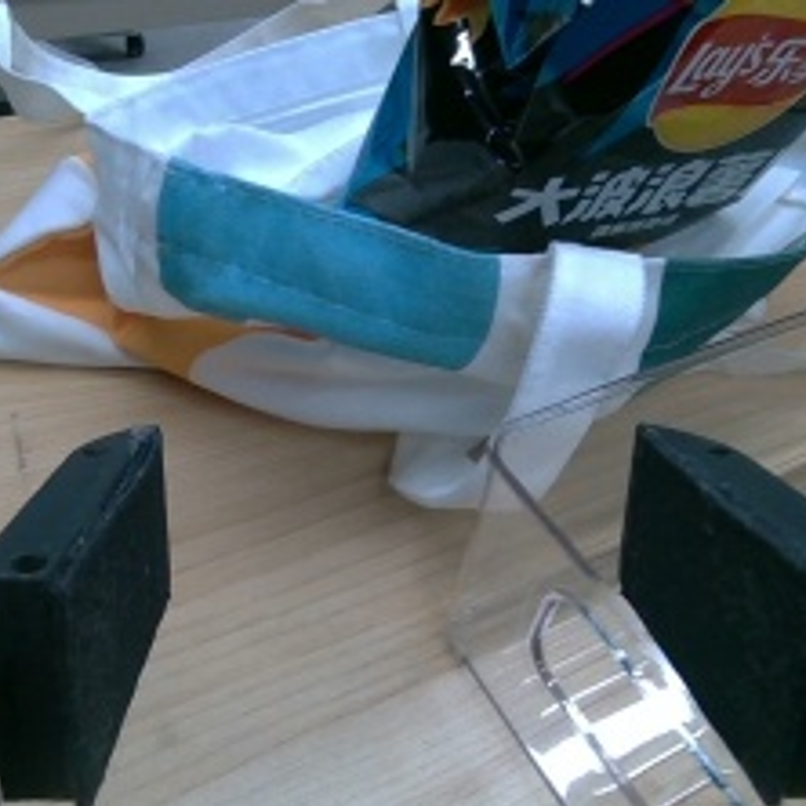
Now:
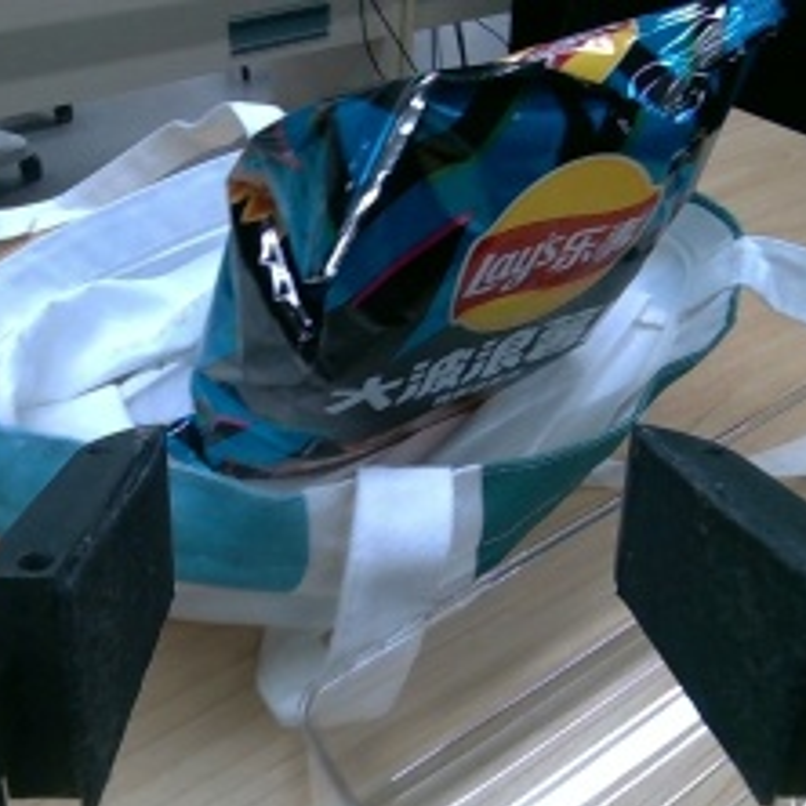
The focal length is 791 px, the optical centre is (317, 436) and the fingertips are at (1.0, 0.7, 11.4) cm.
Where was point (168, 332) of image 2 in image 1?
[302, 180]
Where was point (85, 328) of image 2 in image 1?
[224, 163]
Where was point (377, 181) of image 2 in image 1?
out of view
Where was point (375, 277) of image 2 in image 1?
[593, 54]
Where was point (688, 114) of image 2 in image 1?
out of view
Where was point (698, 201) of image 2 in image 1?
out of view
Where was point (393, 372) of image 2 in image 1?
[575, 176]
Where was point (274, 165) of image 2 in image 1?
out of view
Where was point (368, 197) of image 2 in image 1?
out of view
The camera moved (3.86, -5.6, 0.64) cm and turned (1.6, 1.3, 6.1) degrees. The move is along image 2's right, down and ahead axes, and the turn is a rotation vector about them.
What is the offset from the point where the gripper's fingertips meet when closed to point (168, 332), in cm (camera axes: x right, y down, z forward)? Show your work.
Same point in image 1: (302, 180)
Lens distortion: small
Without the rotation = (302, 180) rotated by (-1.6, -1.3, -6.1) degrees = (259, 208)
Disparity in y = 208 - 332 = -124 px
Pixels from centre = 208 - 436 = -228 px
Depth = (focal length × move down - pixels from centre × move ahead) / disparity = (791 × (-5.6) - (-228) × 0.64) / (-124) = (-4429.6 - (-145.92)) / (-124) = -4283.68 / (-124) = 34.5 cm
Right of the camera = (x - centre x) × depth / focal length = (168 - 317) × 34.5 / 791 = -6.5 cm
Down from the camera = (y - centre y) × depth / focal length = (332 - 436) × 34.5 / 791 = -4.5 cm
Offset = (right, down, depth) - fingertips = (-6.5, -4.5, 34.5) - (1.0, 0.7, 11.4) = (-7.5, -5.2, 23.1) cm
Would closing now pinch that exact spot? no
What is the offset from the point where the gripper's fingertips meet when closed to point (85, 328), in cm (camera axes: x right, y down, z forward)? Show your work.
Same point in image 1: (224, 163)
Lens distortion: small
Without the rotation = (224, 163) rotated by (-1.6, -1.3, -6.1) degrees = (180, 199)
Disparity in y = 199 - 328 = -129 px
Pixels from centre = 199 - 436 = -237 px
Depth = (focal length × move down - pixels from centre × move ahead) / disparity = (791 × (-5.6) - (-237) × 0.64) / (-129) = (-4429.6 - (-151.68)) / (-129) = -4277.92 / (-129) = 33.2 cm
Right of the camera = (x - centre x) × depth / focal length = (85 - 317) × 33.2 / 791 = -9.7 cm
Down from the camera = (y - centre y) × depth / focal length = (328 - 436) × 33.2 / 791 = -4.5 cm
Offset = (right, down, depth) - fingertips = (-9.7, -4.5, 33.2) - (1.0, 0.7, 11.4) = (-10.7, -5.2, 21.8) cm
Would closing now pinch that exact spot? no
